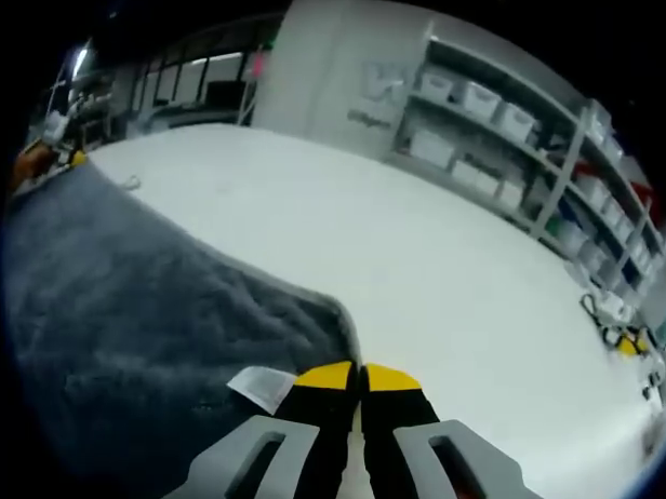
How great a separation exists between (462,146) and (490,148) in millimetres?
313

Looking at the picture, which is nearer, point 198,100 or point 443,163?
point 443,163

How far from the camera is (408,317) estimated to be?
0.163m

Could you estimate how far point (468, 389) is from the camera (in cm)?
11.3

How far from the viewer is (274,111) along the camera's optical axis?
2238 mm

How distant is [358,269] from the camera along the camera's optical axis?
0.198 meters

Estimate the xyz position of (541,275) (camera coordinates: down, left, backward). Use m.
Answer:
(0.049, -0.426, -0.326)

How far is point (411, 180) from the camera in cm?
61.0

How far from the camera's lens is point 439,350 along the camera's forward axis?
0.141 m

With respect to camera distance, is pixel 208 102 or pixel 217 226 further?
pixel 208 102

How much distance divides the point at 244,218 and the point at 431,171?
177.9 centimetres

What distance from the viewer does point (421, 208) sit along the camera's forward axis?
402mm

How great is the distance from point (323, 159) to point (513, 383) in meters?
0.562

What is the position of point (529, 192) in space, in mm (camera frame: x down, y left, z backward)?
(-653, -2090, -1753)

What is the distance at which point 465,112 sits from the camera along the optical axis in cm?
124.7

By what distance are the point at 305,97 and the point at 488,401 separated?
8.898 ft

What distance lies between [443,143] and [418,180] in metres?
1.399

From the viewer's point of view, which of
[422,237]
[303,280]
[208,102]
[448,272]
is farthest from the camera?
[208,102]

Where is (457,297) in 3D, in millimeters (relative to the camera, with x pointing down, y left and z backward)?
(47, -122, -199)

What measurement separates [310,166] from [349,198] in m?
0.155

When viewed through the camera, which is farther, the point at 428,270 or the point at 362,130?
the point at 362,130

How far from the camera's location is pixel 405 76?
1755mm

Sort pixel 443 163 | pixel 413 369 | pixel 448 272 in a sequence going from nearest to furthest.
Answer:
pixel 413 369, pixel 448 272, pixel 443 163
